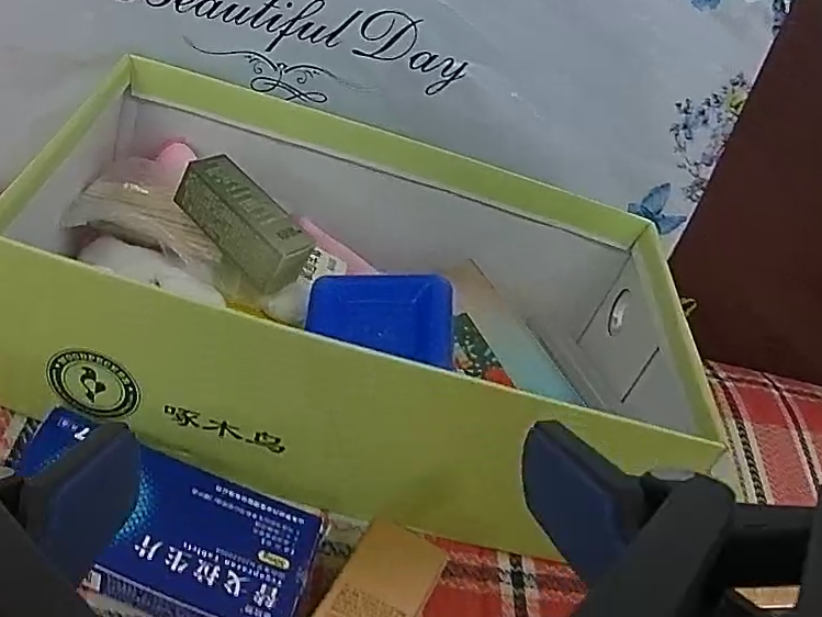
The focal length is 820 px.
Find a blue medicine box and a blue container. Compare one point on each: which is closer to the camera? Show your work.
Blue medicine box: pixel (210, 556), depth ≈ 26.1 cm
Blue container: pixel (381, 313), depth ≈ 30.2 cm
Compare the depths: 26.1 < 30.2
Closer: blue medicine box
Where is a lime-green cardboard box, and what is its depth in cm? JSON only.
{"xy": [301, 416], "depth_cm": 28.2}
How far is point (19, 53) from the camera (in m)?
0.387
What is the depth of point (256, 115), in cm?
39.3
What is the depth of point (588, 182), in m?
0.421
